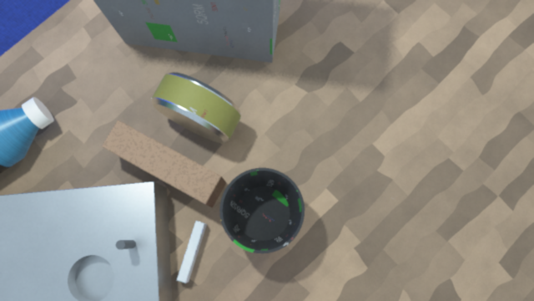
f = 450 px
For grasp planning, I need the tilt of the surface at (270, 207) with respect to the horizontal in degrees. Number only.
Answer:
0
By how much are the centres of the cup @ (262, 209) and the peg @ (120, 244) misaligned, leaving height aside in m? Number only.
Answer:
0.12
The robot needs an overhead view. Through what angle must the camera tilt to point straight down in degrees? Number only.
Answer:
11
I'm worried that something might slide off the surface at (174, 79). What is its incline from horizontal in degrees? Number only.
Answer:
30
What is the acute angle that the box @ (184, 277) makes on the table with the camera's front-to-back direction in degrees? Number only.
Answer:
18
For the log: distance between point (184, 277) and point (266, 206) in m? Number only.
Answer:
0.11
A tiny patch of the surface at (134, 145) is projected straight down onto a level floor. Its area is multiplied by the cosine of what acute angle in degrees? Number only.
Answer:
0
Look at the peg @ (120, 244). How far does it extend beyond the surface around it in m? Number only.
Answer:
0.03
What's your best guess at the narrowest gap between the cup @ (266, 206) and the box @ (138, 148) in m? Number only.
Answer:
0.01
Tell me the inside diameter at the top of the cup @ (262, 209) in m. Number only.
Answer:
0.07
